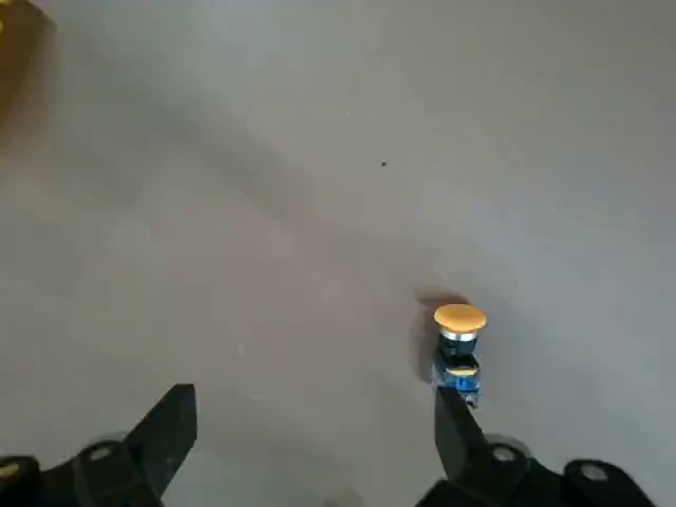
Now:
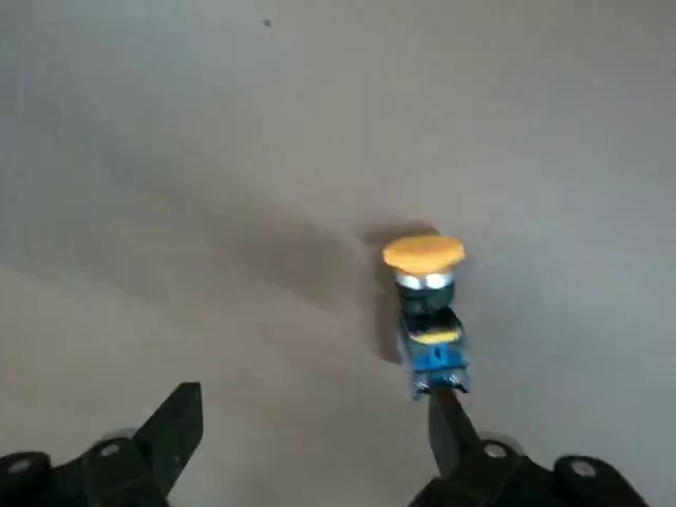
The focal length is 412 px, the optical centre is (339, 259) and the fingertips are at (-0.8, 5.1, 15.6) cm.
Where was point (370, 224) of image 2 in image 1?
[425, 292]
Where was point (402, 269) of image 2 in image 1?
[445, 327]
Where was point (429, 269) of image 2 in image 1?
[463, 330]
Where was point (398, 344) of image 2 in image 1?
[433, 372]
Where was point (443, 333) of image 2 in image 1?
[466, 370]
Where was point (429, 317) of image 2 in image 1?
[458, 358]
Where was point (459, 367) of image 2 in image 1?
[473, 390]
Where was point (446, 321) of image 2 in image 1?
[469, 362]
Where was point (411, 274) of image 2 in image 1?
[450, 330]
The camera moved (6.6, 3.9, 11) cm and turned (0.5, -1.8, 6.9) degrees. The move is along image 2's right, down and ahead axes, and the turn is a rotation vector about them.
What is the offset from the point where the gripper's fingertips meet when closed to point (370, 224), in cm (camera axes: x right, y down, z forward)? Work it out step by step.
In image 1: (425, 292)
Lens distortion: small
Without the rotation = (425, 292) rotated by (-0.5, 1.8, -6.9) degrees = (442, 284)
Shift in x = 442 - 370 = 72 px
Pixels from centre = 442 - 339 = 103 px
Depth = (focal length × move right - pixels from centre × move ahead) / shift = (412 × 6.6 - 103 × 11) / 72 = (2719.2 - 1133) / 72 = 1586.2 / 72 = 22.0 cm
Right of the camera = (x - centre x) × depth / focal length = (370 - 339) × 22.0 / 412 = 1.7 cm
Down from the camera = (y - centre y) × depth / focal length = (224 - 259) × 22.0 / 412 = -1.9 cm
Offset = (right, down, depth) - fingertips = (1.7, -1.9, 22.0) - (-0.8, 5.1, 15.6) = (2.5, -7.0, 6.4) cm
Between the fingers? no
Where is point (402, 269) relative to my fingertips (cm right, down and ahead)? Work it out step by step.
In image 1: (445, 327)
Lens distortion: small
Without the rotation = (445, 327) rotated by (-0.5, 1.8, -6.9) degrees = (467, 317)
Shift in x = 467 - 402 = 65 px
Pixels from centre = 467 - 339 = 128 px
Depth = (focal length × move right - pixels from centre × move ahead) / shift = (412 × 6.6 - 128 × 11) / 65 = (2719.2 - 1408) / 65 = 1311.2 / 65 = 20.2 cm
Right of the camera = (x - centre x) × depth / focal length = (402 - 339) × 20.2 / 412 = 3.1 cm
Down from the camera = (y - centre y) × depth / focal length = (269 - 259) × 20.2 / 412 = 0.5 cm
Offset = (right, down, depth) - fingertips = (3.1, 0.5, 20.2) - (-0.8, 5.1, 15.6) = (3.9, -4.6, 4.6) cm
Between the fingers? no
